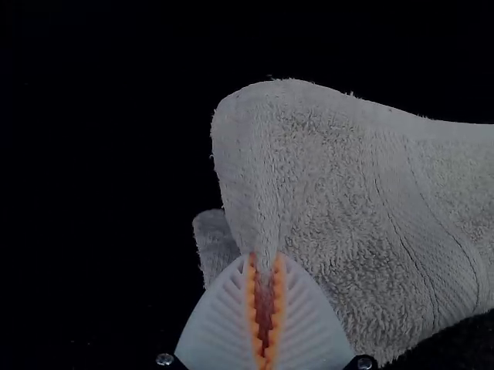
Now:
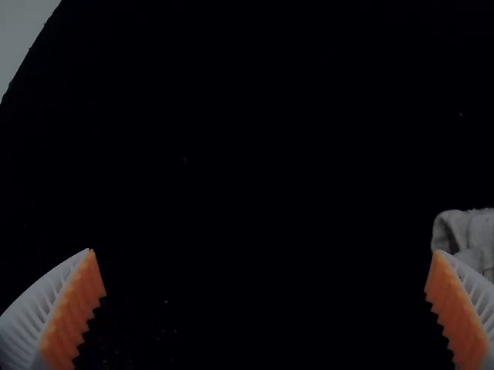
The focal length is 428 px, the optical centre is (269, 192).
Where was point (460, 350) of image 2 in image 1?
on the gripper
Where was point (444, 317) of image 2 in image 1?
on the gripper
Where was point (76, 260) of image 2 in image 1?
on the gripper
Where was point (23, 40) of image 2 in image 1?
out of view
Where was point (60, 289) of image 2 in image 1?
on the gripper
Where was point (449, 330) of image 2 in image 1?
on the gripper
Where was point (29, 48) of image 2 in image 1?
out of view
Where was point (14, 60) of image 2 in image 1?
out of view
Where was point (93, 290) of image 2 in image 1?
on the gripper
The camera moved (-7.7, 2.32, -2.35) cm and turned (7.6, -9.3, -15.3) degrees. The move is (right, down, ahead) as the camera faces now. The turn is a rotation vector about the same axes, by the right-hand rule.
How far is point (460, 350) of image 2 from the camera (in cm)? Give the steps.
Match in image 1: it moves with the camera, so can't triangulate
Estimated depth ≈ 9.8 cm
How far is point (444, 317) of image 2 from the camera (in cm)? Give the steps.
Match in image 1: it moves with the camera, so can't triangulate
Estimated depth ≈ 11.1 cm
